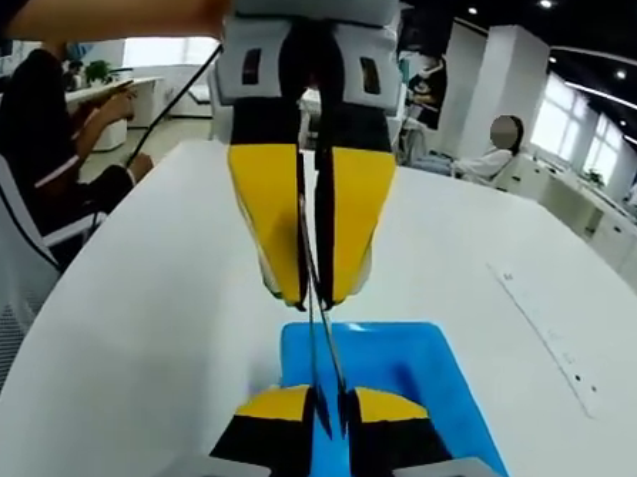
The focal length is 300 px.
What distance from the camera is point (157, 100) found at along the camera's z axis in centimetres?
335.7

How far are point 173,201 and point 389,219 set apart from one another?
1.140ft

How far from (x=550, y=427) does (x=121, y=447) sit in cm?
36.3

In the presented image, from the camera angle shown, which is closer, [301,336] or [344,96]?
[344,96]

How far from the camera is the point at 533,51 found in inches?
105.64

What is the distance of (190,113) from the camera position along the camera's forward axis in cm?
390.7

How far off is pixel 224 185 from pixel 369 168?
447 mm

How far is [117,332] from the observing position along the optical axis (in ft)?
0.69

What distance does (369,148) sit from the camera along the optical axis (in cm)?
9.4

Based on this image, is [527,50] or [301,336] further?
[527,50]

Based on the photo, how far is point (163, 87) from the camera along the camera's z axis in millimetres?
3443

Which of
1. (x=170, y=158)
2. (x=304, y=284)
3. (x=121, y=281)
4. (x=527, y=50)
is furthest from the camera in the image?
(x=527, y=50)

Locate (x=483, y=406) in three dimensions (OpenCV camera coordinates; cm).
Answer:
(14.6, 14.9, 20.8)

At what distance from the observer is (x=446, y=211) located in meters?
0.58

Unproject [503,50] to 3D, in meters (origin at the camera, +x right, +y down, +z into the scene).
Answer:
(2.383, -2.544, 2.848)

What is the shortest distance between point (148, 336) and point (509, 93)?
14.199 ft

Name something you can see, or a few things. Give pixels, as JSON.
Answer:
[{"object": "tweezers", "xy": [327, 328]}]

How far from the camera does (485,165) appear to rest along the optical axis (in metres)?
1.71
